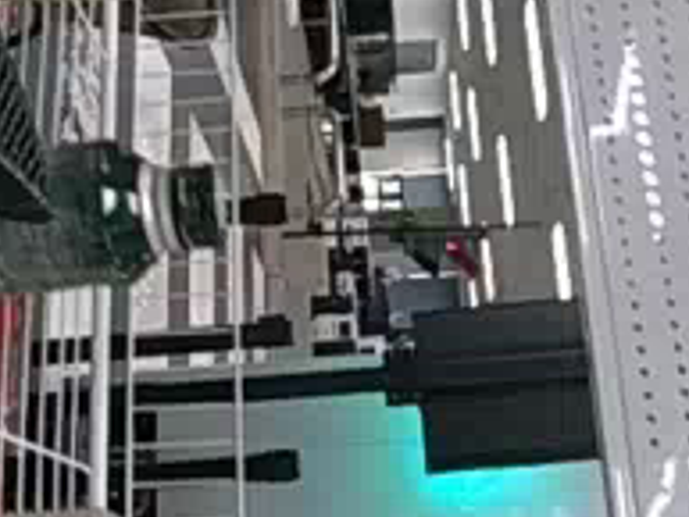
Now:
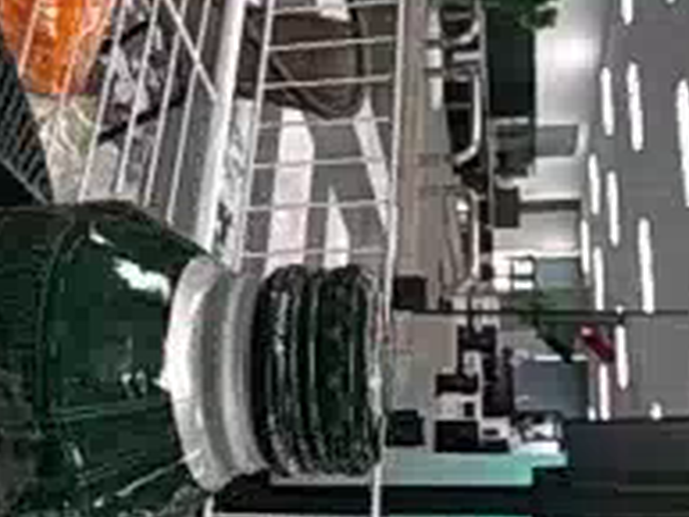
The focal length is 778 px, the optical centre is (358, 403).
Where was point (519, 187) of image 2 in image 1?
[382, 105]
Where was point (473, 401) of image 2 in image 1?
[348, 320]
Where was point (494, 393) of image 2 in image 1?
[368, 313]
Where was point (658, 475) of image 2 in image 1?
[485, 349]
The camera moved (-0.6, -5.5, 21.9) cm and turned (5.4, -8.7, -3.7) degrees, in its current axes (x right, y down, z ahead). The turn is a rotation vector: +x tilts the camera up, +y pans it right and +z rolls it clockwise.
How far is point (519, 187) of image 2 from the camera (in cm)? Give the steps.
In image 1: (382, 105)
Lens distortion: small
Corrected for the turn = (382, 105) rotated by (-5.4, 8.7, 3.7) degrees = (516, 188)
Shift in x = 516 - 519 = -3 px, too small to triangulate
Depth ≈ 927.2 cm
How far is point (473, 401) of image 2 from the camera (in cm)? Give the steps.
In image 1: (348, 320)
Lens distortion: small
Corrected for the turn = (348, 320) rotated by (-5.4, 8.7, 3.7) degrees = (470, 397)
Shift in y = 397 - 401 = -4 px, too small to triangulate
Depth ≈ 838.7 cm
